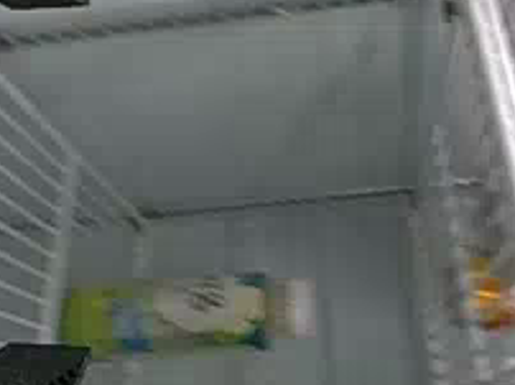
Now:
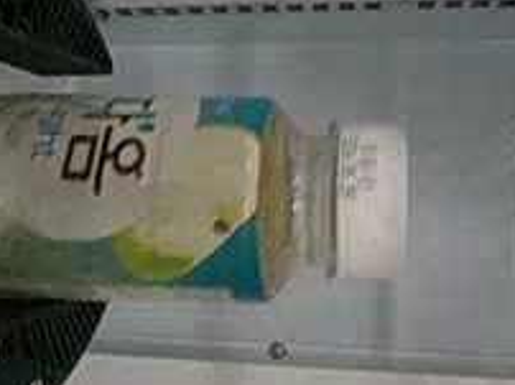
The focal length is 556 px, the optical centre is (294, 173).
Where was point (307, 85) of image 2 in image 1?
[275, 243]
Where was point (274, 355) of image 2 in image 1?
out of view
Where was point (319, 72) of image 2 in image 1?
[282, 235]
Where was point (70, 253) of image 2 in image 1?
[196, 336]
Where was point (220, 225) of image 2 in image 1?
[249, 320]
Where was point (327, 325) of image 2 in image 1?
[299, 380]
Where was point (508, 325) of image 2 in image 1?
[399, 368]
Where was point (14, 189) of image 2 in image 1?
[175, 315]
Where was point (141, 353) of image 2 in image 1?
out of view
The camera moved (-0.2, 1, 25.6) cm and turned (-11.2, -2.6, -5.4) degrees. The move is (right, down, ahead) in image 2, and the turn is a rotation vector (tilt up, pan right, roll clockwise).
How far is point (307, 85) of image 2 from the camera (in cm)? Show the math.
Same point in image 1: (275, 243)
Lens distortion: small
Corrected for the turn = (275, 243) rotated by (11.2, 2.6, 5.4) degrees = (299, 133)
Disparity in y = 133 - 85 = 48 px
Pixels from centre = 133 - 173 = -40 px
Depth = (focal length * move down - pixels from centre * move ahead) / disparity = (556 * 1 - (-40) * 25.6) / 48 = (556 - (-1024)) / 48 = 1580 / 48 = 32.9 cm
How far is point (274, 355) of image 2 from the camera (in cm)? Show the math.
Same point in image 1: out of view, so can't triangulate
Depth by eye: about 29.9 cm
